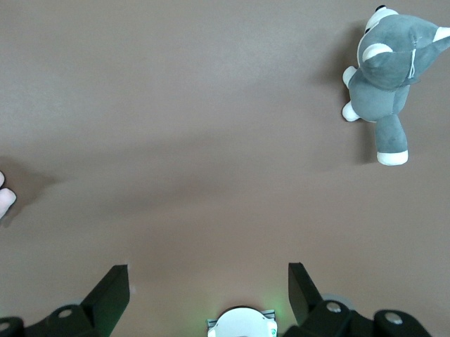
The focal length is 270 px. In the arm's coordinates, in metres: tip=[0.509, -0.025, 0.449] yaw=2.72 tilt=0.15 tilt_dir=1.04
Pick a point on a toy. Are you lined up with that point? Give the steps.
Toy: pixel (399, 45)
Where the gripper would land: (222, 143)
Gap right in the picture ≈ 0.273 m
Gap up in the picture ≈ 0.174 m
Picture right, in the arm's axes = (cos(yaw), sin(yaw)) = (cos(2.72), sin(2.72)) = (-0.912, 0.409)
Picture up, in the arm's axes = (-sin(yaw), cos(yaw)) = (-0.409, -0.912)
Move = gap right × picture right + gap up × picture up = 0.273 × (-0.912, 0.409) + 0.174 × (-0.409, -0.912) = (-0.320, -0.047) m
Goal = tip + move = (0.509, -0.025) + (-0.320, -0.047) = (0.189, -0.072) m
Distance to move = √((-0.320)² + (-0.047)²) = 0.323 m
Lined up (within 0.02 m)? 0.323 ≥ 0.02, so no
